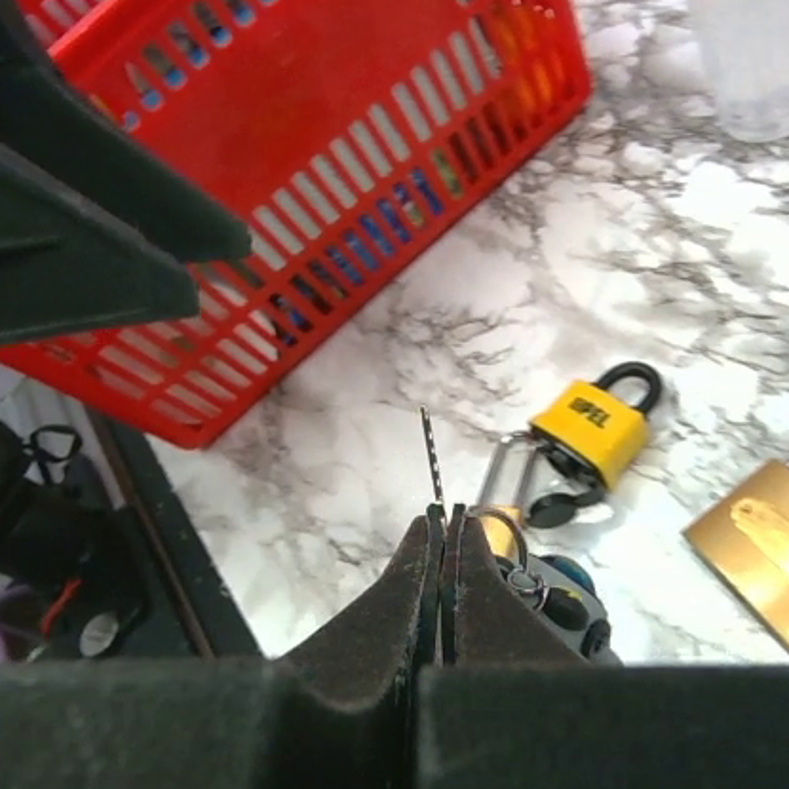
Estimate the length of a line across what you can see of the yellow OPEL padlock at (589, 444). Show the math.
True size ≈ 4.8 cm
Opposite edges: (553, 403), (619, 477)
Apparent size = √((619 − 553)² + (477 − 403)²) = 99 px
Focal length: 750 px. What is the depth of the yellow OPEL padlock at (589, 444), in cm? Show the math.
Depth = focal length × true size / apparent size = 750 × 4.8 / 99 = 36.4 cm
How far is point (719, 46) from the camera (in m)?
0.39
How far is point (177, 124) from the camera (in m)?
0.38
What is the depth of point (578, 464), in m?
0.35
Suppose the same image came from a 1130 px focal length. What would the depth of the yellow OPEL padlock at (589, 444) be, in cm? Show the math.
Depth = focal length × true size / apparent size = 1130 × 4.8 / 99 = 54.8 cm
